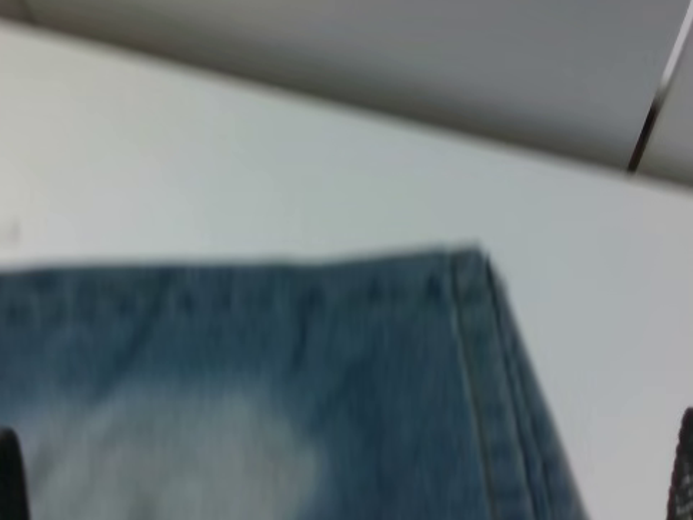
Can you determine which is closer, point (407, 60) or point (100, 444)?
point (100, 444)

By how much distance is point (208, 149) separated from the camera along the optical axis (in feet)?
1.521

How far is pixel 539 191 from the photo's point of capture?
1.460ft

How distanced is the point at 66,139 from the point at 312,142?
133 mm

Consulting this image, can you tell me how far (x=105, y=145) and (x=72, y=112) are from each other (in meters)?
0.032

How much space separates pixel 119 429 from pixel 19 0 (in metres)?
0.331

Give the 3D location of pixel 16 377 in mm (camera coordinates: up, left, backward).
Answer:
(-53, 150, -396)

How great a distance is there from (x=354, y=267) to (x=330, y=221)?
0.031 m

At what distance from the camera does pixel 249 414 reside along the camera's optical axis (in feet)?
1.245

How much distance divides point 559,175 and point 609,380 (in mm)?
112

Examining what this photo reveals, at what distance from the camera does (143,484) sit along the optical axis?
0.365 metres

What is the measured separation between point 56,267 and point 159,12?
0.190 meters

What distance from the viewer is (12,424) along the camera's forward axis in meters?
0.384

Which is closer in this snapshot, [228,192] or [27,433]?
[27,433]

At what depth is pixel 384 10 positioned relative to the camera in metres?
0.461

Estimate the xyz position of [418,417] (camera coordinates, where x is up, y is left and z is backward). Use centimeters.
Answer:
(-6.8, -3.1, -38.0)

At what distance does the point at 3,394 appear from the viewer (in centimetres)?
39.2

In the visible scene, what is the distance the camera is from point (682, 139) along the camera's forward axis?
1.495 ft

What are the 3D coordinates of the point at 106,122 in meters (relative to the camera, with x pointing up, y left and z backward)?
(0.075, 0.131, -0.476)

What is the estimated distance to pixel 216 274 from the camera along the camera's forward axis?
1.378 feet
